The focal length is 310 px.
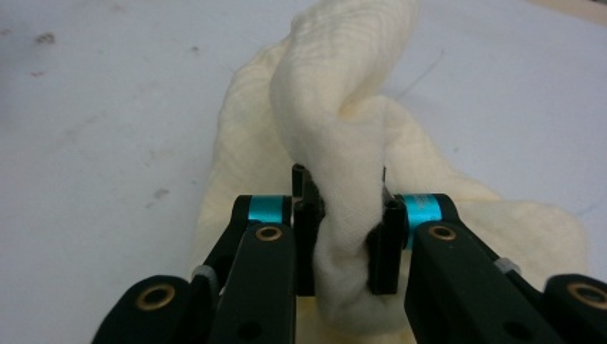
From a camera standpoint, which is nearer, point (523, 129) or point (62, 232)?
point (62, 232)

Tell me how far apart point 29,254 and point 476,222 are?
0.227 meters

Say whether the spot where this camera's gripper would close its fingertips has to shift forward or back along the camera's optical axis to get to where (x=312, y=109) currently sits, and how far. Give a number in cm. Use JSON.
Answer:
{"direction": "back", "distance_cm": 1.8}

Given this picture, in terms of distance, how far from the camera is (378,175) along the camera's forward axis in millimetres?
87

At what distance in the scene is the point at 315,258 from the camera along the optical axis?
0.084m

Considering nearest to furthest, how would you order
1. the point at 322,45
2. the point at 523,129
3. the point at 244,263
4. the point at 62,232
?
the point at 244,263 → the point at 322,45 → the point at 62,232 → the point at 523,129

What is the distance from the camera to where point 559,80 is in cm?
22.5

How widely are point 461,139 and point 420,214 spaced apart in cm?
14.1

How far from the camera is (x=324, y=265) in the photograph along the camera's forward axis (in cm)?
8.4

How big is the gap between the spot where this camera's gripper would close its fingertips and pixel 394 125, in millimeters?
41

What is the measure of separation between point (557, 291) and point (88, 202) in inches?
8.82

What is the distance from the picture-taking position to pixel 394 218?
83 millimetres

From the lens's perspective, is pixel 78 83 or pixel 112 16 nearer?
pixel 78 83

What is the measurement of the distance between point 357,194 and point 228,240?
0.115 feet

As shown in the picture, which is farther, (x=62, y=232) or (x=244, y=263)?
(x=62, y=232)

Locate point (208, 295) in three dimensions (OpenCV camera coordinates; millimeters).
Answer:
(-18, 24, 60)

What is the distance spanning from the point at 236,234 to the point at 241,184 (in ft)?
0.193

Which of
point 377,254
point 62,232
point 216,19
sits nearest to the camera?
point 377,254

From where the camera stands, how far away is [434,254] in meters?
0.064

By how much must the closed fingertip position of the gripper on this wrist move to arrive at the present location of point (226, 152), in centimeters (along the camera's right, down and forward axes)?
(-4.2, -1.5, 2.2)

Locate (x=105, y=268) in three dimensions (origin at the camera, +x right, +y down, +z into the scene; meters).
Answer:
(-0.107, 0.052, 0.167)

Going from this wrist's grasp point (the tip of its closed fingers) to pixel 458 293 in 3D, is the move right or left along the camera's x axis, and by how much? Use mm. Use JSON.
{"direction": "right", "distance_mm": 18}

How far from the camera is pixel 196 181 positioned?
0.195 metres

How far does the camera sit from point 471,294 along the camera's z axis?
2.08 inches

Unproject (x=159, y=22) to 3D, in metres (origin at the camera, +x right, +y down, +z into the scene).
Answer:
(-0.140, -0.146, 0.302)

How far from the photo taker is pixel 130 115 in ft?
0.759

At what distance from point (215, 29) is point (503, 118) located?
0.823ft
